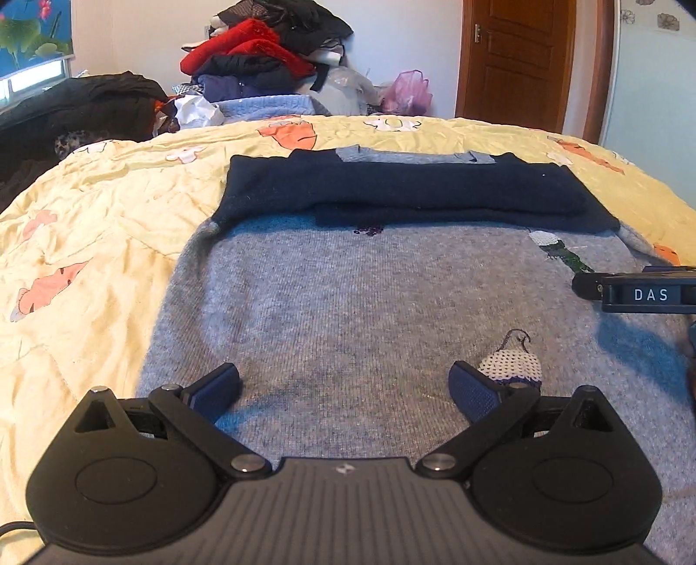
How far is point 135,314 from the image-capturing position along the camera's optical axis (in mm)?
170

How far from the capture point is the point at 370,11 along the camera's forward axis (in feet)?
5.16

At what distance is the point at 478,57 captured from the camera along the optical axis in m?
1.68

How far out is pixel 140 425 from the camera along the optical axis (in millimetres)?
77

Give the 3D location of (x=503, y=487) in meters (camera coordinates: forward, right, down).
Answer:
(0.047, 0.030, 0.037)

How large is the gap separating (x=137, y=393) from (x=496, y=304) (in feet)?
0.65

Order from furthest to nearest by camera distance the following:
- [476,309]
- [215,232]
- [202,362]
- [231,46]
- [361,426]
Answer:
[231,46] → [215,232] → [476,309] → [202,362] → [361,426]

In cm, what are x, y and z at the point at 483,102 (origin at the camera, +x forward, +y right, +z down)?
(189.0, 99.3, -132.7)

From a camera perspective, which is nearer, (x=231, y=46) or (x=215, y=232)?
(x=215, y=232)

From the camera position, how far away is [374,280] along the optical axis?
191mm

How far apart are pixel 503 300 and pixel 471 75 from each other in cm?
231.5

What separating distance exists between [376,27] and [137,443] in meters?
2.41

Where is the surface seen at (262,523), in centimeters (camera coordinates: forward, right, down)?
(4.2, -1.3, 3.9)

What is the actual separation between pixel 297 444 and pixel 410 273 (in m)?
0.12

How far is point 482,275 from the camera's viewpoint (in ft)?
0.65

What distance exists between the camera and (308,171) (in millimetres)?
279

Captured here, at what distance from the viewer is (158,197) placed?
296mm

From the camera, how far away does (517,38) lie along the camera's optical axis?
151.6 centimetres

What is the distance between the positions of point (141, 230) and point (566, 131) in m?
2.77

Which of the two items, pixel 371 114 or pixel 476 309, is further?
pixel 371 114

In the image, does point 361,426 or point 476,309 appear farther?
point 476,309

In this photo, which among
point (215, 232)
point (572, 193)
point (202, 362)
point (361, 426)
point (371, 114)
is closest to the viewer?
point (361, 426)

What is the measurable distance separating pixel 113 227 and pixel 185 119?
21.10 inches
